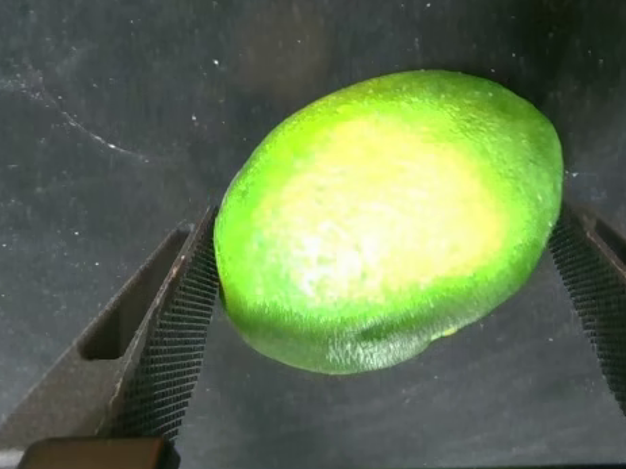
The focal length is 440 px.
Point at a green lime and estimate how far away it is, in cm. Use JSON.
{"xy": [390, 208], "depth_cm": 7.1}
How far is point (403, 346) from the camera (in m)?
0.08
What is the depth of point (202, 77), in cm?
11.1
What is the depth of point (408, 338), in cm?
7.9
